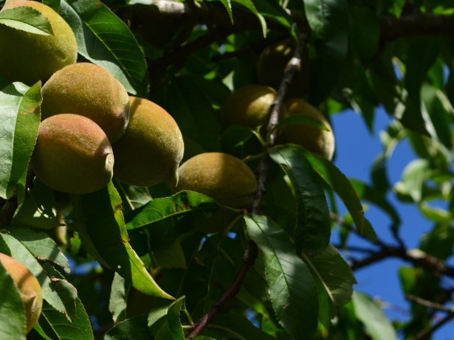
What is the depth value of the thick brown branch near <252, 23>, in centimeters? No need to be exact.
83 centimeters.

Range to the thin twig near <427, 303>, in centimeters? No need to be exact.
113 centimeters.

